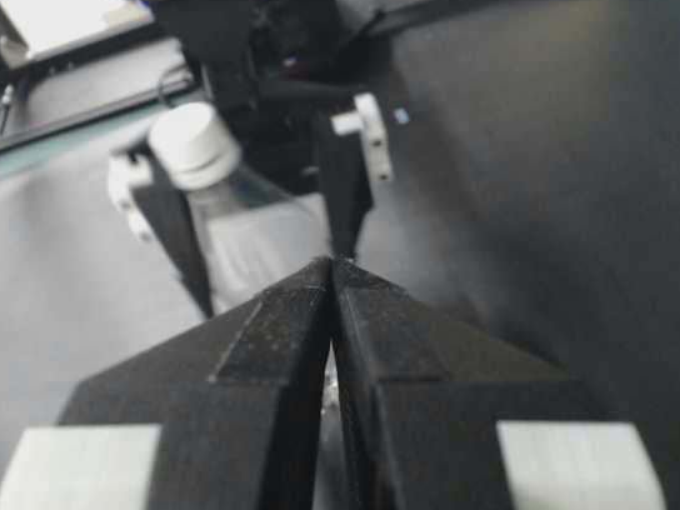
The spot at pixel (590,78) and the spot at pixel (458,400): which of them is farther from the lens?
The spot at pixel (590,78)
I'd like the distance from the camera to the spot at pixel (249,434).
Approx. 80 mm
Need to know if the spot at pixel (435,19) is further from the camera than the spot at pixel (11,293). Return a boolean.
True
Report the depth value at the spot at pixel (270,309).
Approx. 118 mm
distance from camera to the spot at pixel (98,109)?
Approx. 751 mm
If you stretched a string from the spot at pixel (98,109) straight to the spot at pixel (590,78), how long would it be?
Approx. 436 mm
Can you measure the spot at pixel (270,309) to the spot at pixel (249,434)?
Approx. 39 mm
